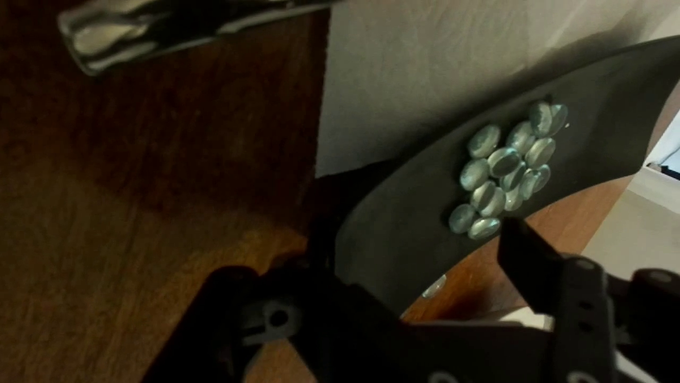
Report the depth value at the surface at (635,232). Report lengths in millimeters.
1472 mm

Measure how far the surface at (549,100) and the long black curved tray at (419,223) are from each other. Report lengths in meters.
0.088 m

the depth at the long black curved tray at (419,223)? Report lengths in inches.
7.5 in

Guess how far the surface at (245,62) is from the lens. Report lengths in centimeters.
11.7 cm

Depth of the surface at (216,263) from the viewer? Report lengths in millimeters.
151 mm

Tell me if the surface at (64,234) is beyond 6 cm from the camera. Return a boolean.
True

